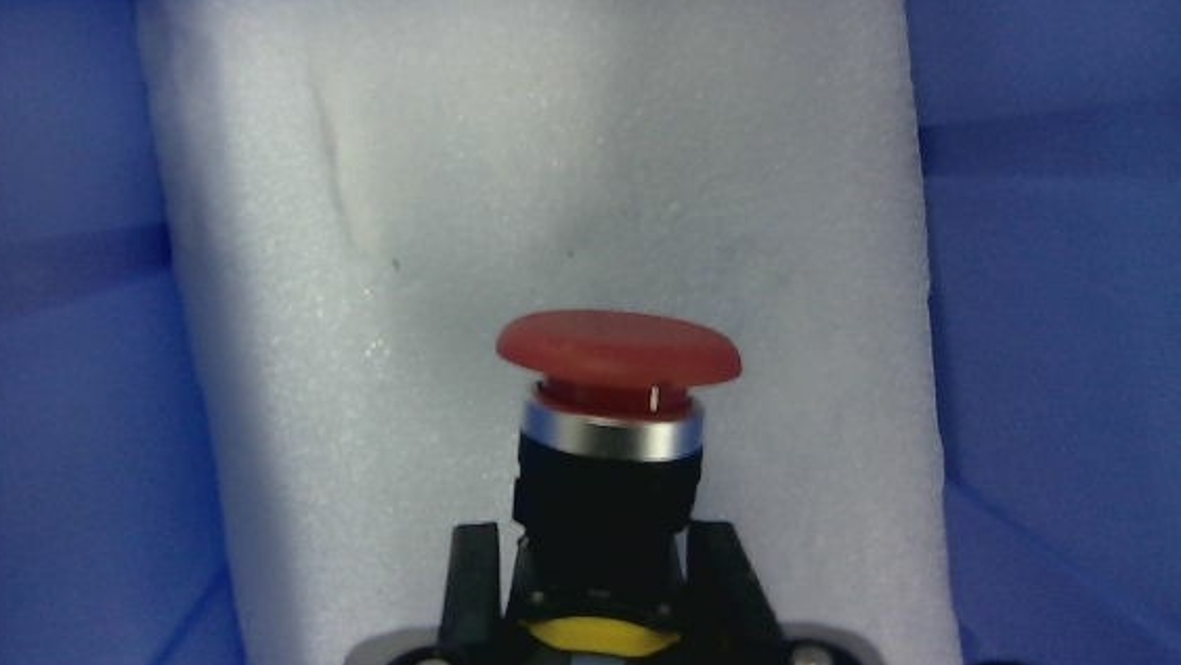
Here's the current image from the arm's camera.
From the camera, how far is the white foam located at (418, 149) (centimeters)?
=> ~22.8 centimeters
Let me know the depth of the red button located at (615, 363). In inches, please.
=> ~5.7 inches
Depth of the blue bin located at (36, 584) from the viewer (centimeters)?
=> ~16.4 centimeters
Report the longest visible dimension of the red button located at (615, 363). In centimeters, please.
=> ~3.4 centimeters
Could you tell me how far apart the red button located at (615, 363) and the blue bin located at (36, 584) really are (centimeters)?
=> ~10.5 centimeters
